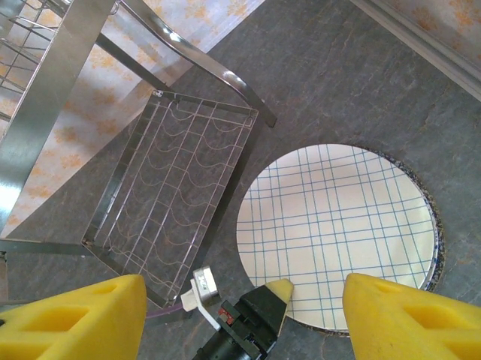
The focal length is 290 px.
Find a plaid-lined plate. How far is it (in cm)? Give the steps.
Location: (338, 225)
Opposite edges: (250, 281), (421, 187)
Apparent size = sqrt((421 - 250)^2 + (281 - 187)^2) = 195 px
Actual size: about 28.1 cm
Depth = focal length * actual size / apparent size = 290 * 28.1 / 195 = 41.8 cm
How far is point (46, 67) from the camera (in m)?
0.248
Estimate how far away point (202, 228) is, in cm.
52.9
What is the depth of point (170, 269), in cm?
53.8
